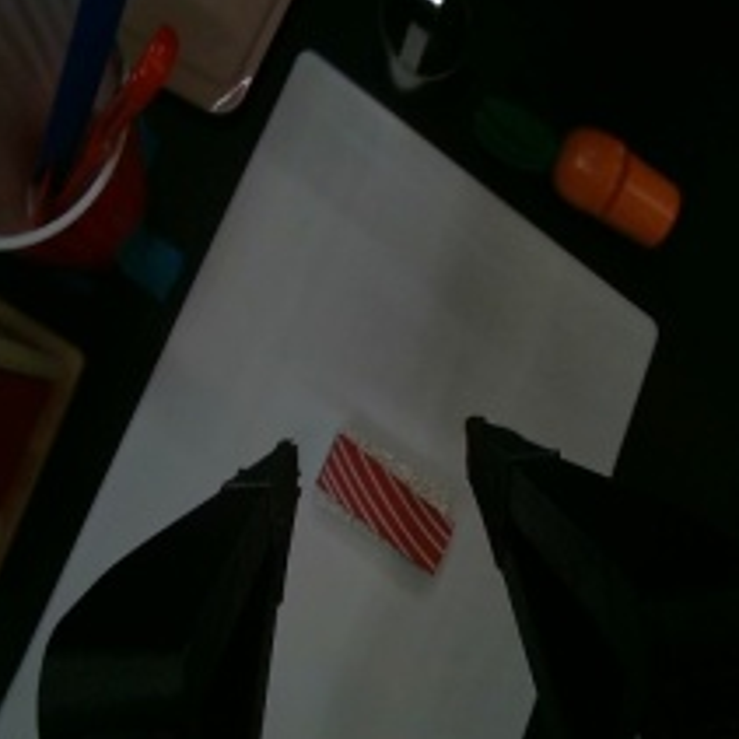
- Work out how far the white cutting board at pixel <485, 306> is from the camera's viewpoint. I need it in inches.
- Its depth is about 13 in.
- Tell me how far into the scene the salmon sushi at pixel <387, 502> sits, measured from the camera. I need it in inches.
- 11 in, roughly.
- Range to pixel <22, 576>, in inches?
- About 12 in.
